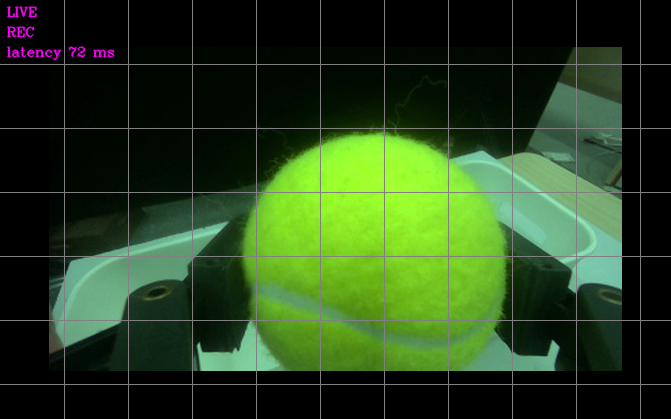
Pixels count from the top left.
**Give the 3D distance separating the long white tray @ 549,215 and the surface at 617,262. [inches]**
5.8

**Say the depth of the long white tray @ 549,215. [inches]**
7.4

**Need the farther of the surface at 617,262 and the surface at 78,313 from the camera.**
surface at 617,262

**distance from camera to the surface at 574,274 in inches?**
10.1

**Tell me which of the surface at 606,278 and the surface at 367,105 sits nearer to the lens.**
surface at 606,278

